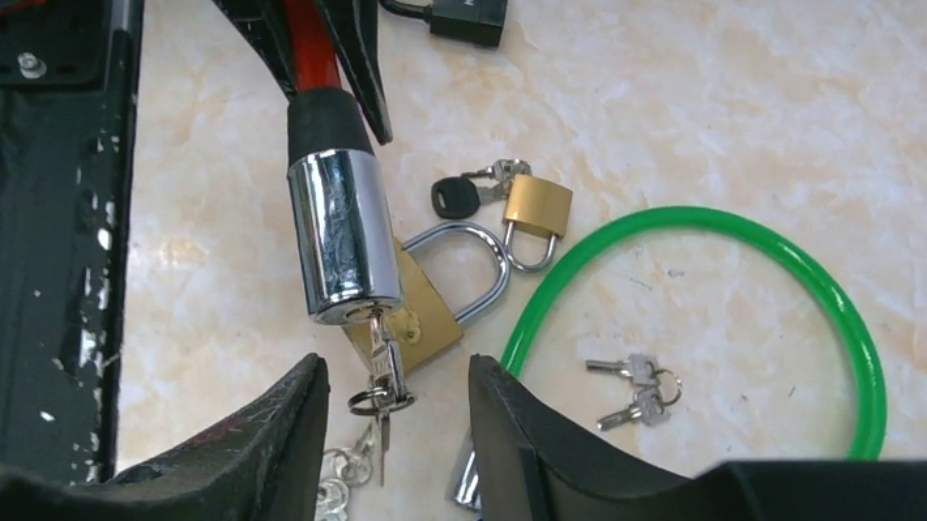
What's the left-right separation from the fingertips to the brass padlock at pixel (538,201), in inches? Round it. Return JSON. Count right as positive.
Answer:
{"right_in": 3}
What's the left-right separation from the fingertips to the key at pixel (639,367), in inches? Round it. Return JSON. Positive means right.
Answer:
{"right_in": 5}
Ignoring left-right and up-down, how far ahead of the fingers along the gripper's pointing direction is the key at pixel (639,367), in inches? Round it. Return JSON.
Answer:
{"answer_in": 3}
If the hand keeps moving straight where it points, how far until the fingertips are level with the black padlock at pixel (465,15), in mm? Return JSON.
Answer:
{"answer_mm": 288}
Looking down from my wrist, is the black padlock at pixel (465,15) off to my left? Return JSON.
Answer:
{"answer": false}
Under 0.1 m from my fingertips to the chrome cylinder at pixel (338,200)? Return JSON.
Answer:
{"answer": true}
